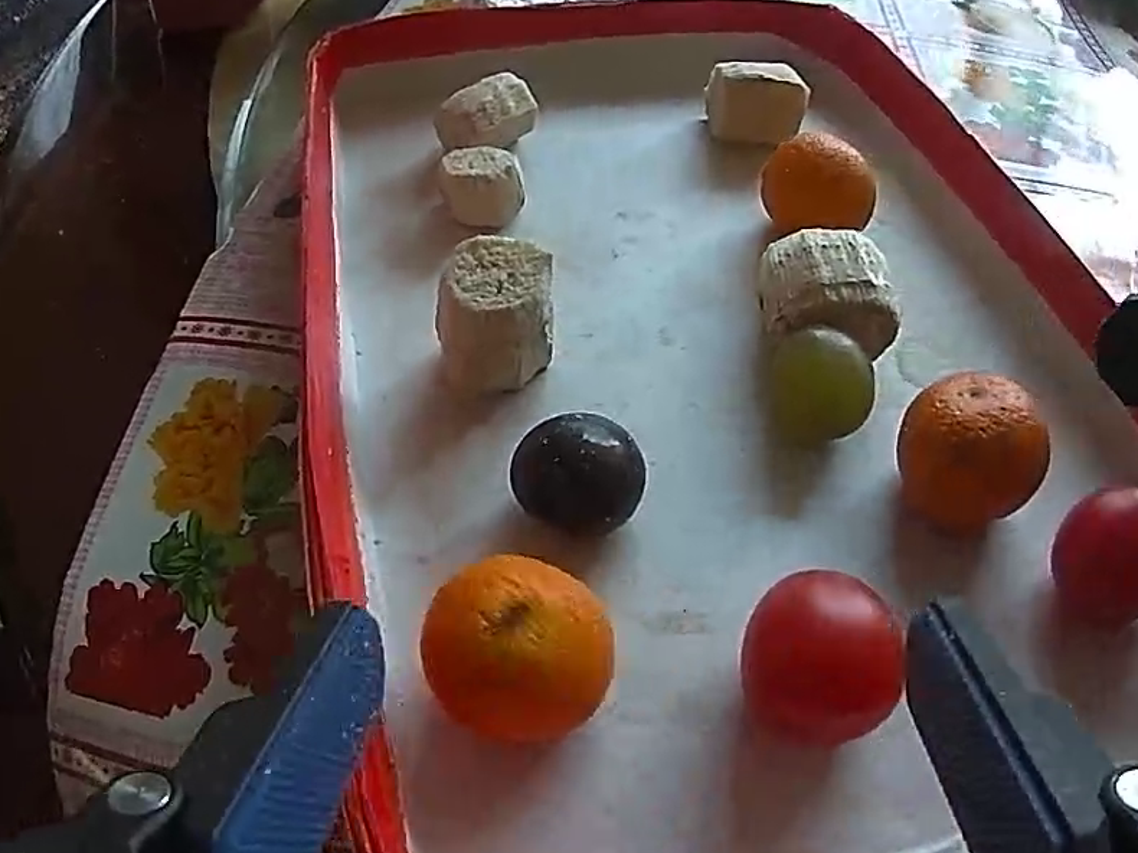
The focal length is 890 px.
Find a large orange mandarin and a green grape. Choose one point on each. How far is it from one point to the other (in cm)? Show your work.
Large orange mandarin: pixel (513, 633), depth ≈ 14.4 cm
Green grape: pixel (817, 373), depth ≈ 20.5 cm
Offset in the image plane ≈ 7.7 cm
Depth offset = 20.5 - 14.4 = 6.1 cm
Total distance = sqrt(offset in the image plane^2 + depth offset^2) = sqrt(7.7^2 + 6.1^2) = 9.8 cm
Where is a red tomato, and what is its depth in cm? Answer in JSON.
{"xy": [817, 640], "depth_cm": 14.9}
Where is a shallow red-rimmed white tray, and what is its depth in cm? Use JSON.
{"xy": [673, 842], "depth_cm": 14.8}
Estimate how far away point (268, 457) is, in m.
0.201
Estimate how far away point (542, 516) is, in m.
0.182
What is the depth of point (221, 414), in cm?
20.8
